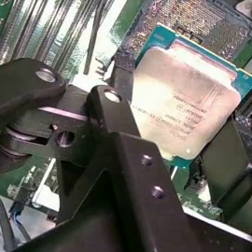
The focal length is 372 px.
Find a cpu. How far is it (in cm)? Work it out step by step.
Location: (187, 98)
Edge pixels: (133, 70), (223, 124)
Size in pixels = sqrt((223 - 133)^2 + (124 - 70)^2) = 105 px
Real size: about 4.3 cm
Depth = focal length * real size / size in pixels = 372 * 4.3 / 105 = 15.2 cm
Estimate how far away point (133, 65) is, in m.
0.139
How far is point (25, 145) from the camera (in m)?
0.102
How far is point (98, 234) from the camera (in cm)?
6.9
